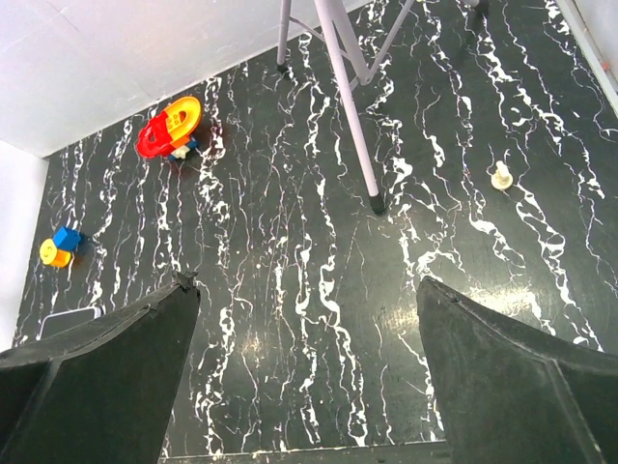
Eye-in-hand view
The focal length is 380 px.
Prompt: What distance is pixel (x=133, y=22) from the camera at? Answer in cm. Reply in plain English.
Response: The camera is 68.3 centimetres from pixel (x=133, y=22).

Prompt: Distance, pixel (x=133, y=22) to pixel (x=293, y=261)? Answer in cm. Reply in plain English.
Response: They're about 53.2 centimetres apart.

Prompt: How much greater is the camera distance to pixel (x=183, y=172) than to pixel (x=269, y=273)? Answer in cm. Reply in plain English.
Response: By about 15.5 centimetres.

